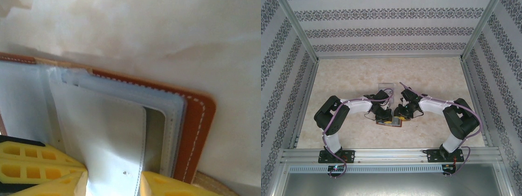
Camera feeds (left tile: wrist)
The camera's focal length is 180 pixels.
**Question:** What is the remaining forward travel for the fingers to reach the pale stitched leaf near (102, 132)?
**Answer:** 0.017 meters

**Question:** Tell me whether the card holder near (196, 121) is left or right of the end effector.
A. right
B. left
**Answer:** A. right

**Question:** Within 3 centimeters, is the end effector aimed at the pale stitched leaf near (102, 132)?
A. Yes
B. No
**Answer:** A. Yes

